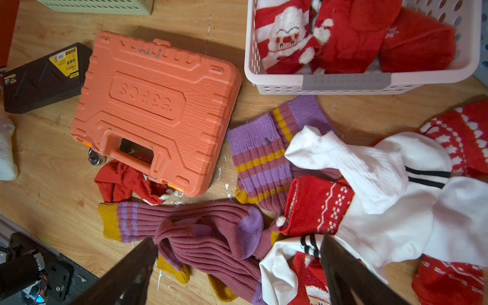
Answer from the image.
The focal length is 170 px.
relative position of the green basket seen at [126, 10] wrt fingertips in gripper coords
In cm, please.
Answer: Travel 22.1 cm left, 16.4 cm up and 34.2 cm forward.
